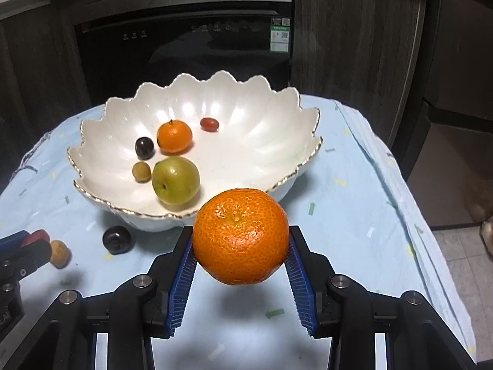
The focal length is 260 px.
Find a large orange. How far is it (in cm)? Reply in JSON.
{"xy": [240, 230], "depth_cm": 9.6}
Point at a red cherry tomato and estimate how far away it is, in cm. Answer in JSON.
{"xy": [210, 124], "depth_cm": 35.6}
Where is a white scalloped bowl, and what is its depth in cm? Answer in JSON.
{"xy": [265, 141], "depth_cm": 33.0}
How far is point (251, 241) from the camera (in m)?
0.094
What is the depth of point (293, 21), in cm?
50.9
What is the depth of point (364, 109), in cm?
61.9
